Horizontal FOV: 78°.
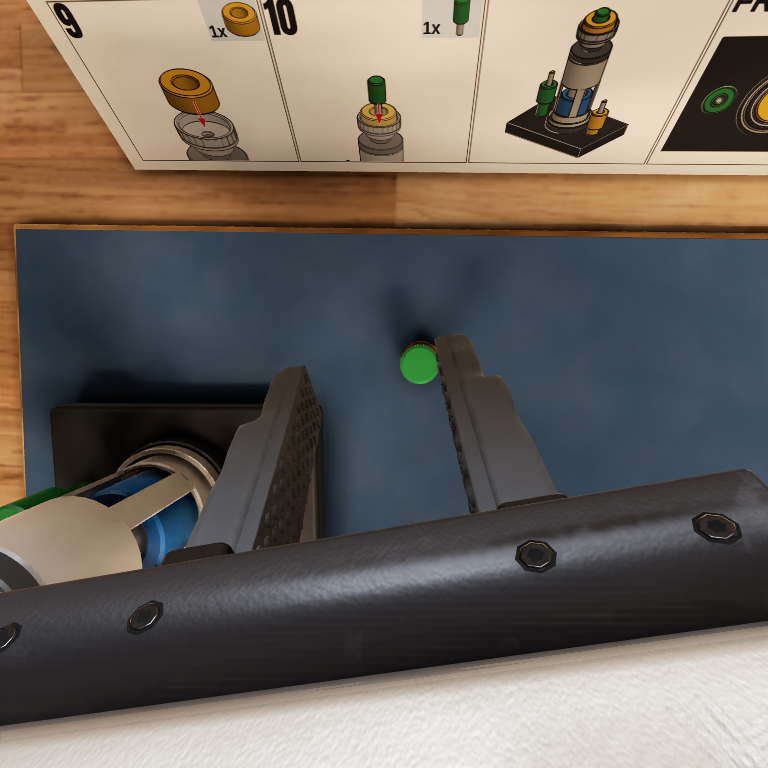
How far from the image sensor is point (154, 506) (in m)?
0.222

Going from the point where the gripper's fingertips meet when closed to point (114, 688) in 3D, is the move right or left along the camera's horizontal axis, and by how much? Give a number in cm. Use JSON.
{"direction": "left", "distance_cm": 2.8}

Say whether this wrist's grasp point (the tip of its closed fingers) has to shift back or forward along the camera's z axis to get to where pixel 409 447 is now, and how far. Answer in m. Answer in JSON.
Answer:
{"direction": "forward", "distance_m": 0.146}

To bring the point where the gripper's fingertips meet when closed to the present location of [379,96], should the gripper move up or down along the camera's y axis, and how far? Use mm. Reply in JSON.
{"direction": "up", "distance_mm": 148}

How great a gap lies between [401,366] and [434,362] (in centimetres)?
1.7

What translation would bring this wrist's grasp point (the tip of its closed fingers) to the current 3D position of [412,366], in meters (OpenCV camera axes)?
(0.017, -0.007, 0.091)

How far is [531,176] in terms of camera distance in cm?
28.9

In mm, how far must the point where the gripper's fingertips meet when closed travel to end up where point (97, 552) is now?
128

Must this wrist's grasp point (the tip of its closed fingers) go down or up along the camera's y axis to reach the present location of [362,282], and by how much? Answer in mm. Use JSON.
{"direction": "up", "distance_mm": 60}

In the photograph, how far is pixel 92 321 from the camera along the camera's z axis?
31.0 cm

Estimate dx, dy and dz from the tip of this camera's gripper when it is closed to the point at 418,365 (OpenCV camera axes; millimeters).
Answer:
(20, -8, 91)

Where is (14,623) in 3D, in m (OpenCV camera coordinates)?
(-0.051, 0.033, 0.066)

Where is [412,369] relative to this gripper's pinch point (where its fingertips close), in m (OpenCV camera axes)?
(0.017, -0.005, 0.092)

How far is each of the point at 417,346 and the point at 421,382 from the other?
0.019 m

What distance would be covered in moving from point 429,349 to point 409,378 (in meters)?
0.018

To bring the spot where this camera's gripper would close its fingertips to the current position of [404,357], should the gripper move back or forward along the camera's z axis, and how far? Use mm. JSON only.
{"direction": "forward", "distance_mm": 91}

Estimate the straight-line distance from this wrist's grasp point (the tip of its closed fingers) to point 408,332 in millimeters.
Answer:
144

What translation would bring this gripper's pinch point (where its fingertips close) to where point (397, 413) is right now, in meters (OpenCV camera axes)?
(0.011, 0.020, 0.145)

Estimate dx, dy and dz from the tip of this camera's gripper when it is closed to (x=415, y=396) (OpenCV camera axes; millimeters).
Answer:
(22, 10, 143)

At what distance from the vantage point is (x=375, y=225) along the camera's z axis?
0.300m
